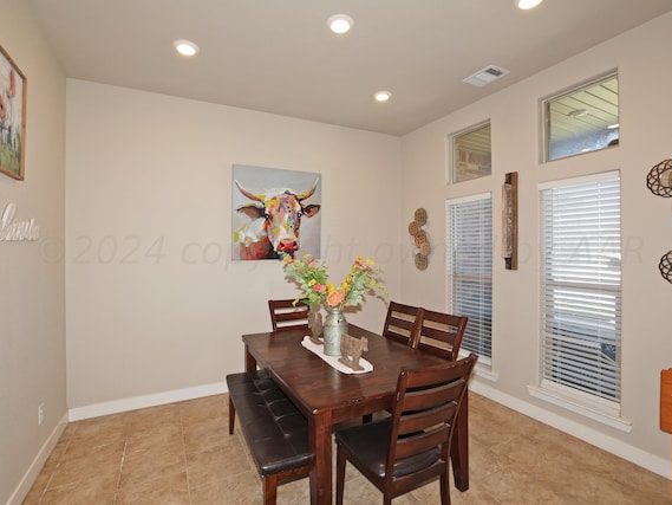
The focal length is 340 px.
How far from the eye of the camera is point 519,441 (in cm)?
258

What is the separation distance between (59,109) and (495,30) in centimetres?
338

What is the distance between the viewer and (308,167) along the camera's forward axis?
3.99m

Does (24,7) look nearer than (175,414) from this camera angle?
Yes

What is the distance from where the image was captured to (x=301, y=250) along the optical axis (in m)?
3.90

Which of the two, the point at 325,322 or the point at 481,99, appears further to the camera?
the point at 481,99

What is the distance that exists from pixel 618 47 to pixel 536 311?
2.06 metres

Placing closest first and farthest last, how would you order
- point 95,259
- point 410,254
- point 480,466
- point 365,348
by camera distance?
point 365,348
point 480,466
point 95,259
point 410,254

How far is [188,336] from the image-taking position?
3417mm

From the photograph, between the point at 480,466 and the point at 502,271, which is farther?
the point at 502,271

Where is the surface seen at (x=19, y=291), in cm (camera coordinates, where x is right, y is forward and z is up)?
(-186, 202, -23)

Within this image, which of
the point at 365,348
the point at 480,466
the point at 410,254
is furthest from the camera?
the point at 410,254

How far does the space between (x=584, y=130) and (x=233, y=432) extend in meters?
3.68

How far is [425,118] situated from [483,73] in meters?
1.11

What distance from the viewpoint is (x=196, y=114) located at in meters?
3.44

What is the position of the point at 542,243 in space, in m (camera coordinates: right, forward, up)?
(1.80, 2.94, 0.08)

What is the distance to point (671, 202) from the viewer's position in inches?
84.3

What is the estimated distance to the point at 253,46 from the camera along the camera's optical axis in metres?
2.53

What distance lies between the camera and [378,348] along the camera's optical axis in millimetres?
2391

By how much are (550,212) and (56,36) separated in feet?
13.2

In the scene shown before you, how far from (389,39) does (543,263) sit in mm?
2217

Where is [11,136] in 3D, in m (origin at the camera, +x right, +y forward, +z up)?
(-1.76, 1.86, 0.63)

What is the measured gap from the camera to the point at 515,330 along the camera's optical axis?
10.2 feet
